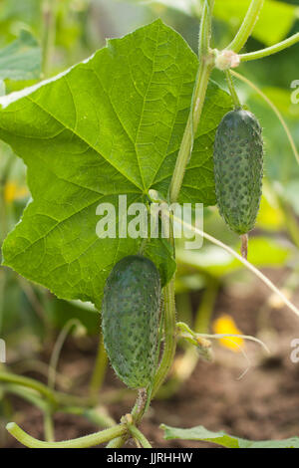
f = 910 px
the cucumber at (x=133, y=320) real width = 4 cm
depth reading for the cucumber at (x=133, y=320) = 63 cm
